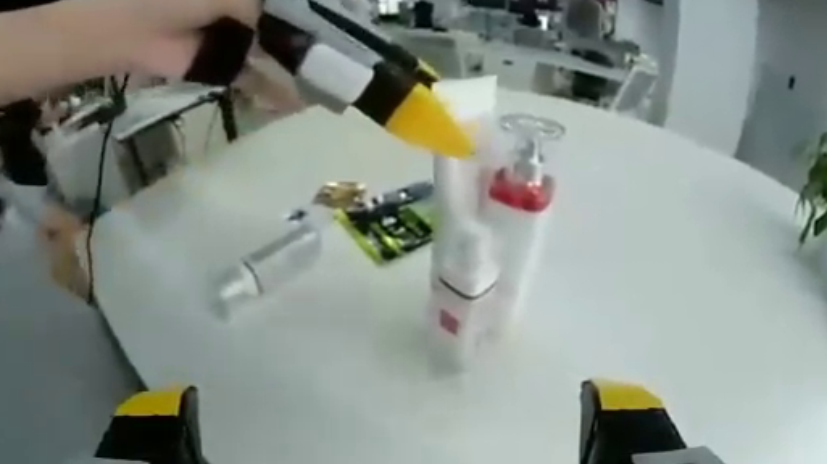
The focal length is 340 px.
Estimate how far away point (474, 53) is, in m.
2.146
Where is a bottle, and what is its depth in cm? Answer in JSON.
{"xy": [468, 276], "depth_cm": 18.7}
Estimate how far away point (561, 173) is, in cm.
49.9
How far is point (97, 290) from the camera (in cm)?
32.0
